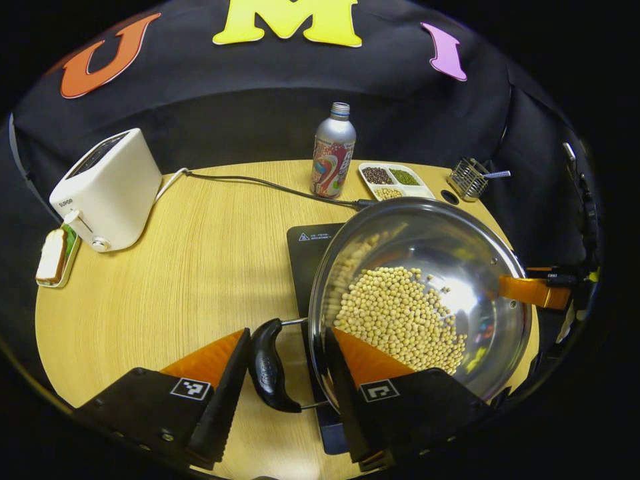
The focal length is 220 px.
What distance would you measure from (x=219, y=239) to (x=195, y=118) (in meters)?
0.356

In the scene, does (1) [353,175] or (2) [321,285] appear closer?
(2) [321,285]

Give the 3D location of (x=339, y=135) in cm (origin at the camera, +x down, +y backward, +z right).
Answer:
(-18.1, -29.1, 3.4)

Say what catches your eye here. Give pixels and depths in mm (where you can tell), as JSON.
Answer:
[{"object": "wire holder", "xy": [467, 179]}, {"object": "sandwich dish", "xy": [53, 257]}, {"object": "wooden table", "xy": [203, 267], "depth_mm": 261}, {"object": "bottle", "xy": [332, 160], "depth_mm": 322}, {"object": "pot", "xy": [423, 293], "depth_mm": 228}, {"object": "white toaster", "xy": [103, 190]}]

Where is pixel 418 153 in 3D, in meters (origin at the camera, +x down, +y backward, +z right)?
(-0.330, -0.618, 0.342)

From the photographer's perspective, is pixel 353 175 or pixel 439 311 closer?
pixel 439 311

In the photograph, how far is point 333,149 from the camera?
1.000 feet

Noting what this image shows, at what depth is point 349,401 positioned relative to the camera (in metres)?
0.066

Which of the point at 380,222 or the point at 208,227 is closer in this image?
the point at 380,222

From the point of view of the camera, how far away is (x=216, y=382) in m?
0.066

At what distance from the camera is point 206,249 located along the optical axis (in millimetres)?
279

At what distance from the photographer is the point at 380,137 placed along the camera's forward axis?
54.8 cm

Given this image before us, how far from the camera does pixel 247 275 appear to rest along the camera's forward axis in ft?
0.879

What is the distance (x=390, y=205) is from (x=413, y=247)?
0.075 meters

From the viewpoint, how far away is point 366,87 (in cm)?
40.1

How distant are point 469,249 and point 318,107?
0.470 metres

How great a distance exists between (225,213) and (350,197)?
0.771 ft

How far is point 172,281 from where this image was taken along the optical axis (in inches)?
9.31
